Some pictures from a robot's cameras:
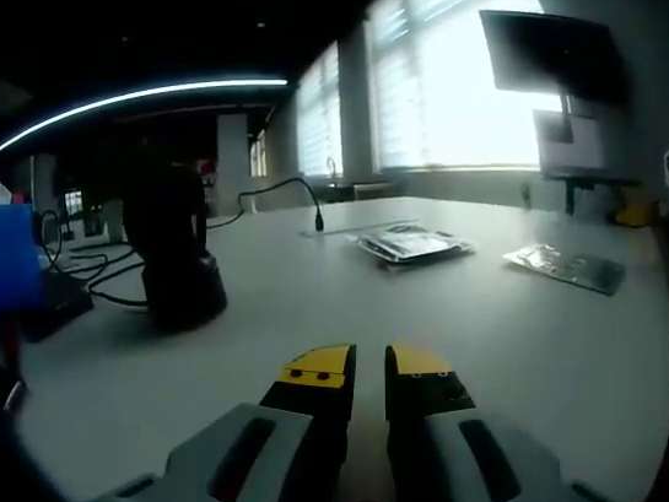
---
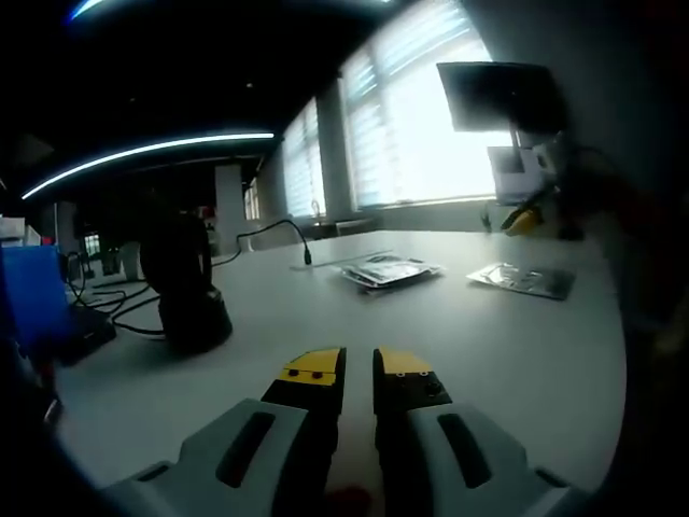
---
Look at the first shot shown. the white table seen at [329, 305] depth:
9.5 inches
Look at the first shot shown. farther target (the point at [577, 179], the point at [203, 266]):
The point at [577, 179]
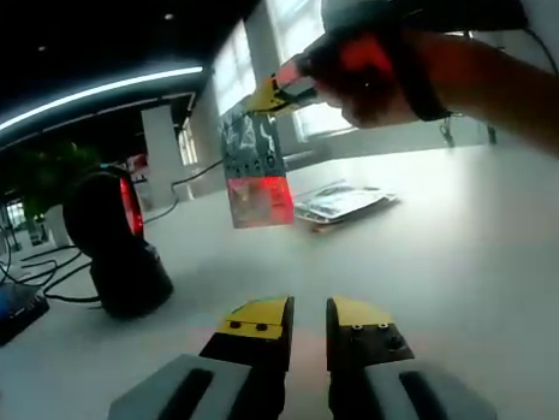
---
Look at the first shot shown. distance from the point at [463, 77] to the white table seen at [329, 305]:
70.0 inches
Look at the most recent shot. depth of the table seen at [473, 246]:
7.0 inches
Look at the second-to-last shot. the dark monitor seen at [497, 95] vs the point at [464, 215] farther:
The point at [464, 215]
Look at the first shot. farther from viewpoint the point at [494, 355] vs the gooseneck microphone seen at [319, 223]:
The gooseneck microphone seen at [319, 223]
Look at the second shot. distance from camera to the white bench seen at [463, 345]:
6.6 inches
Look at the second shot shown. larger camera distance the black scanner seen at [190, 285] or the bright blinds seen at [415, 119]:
The bright blinds
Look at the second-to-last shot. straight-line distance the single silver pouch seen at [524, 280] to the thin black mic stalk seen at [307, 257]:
18.8 inches
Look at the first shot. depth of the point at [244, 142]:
188.0 inches
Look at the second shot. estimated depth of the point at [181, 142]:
106.0 inches
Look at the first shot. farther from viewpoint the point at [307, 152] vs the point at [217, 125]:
The point at [217, 125]
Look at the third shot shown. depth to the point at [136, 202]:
9.4 inches
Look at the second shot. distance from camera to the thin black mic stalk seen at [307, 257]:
22.2 inches
